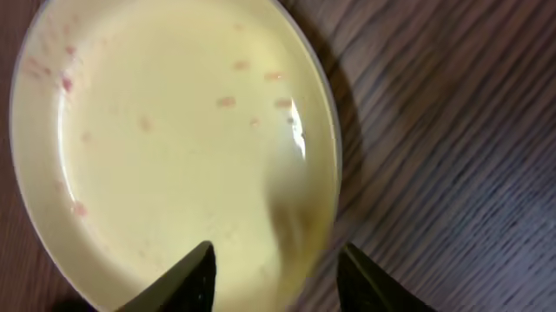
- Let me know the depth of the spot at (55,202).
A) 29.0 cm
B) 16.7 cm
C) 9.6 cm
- B) 16.7 cm
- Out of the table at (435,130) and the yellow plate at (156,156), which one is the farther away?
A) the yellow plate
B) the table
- A) the yellow plate
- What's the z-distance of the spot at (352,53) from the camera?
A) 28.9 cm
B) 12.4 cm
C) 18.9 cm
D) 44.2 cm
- B) 12.4 cm
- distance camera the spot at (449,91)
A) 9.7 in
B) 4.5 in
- B) 4.5 in
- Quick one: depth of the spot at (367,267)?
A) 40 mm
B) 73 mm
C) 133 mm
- B) 73 mm
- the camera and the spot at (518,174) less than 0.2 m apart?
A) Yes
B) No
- A) Yes
